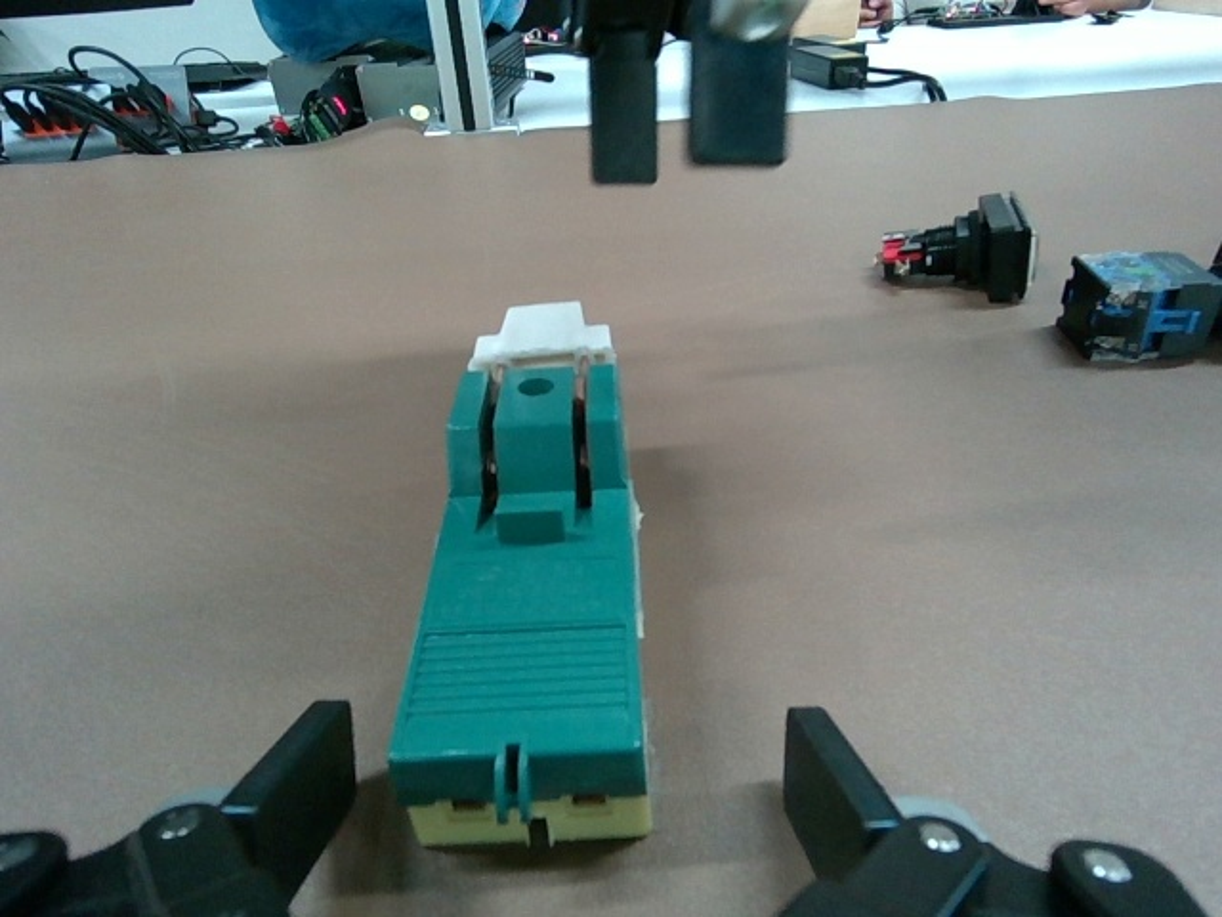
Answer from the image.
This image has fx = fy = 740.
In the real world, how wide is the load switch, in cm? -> 4.3 centimeters
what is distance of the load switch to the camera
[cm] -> 14.3 centimeters
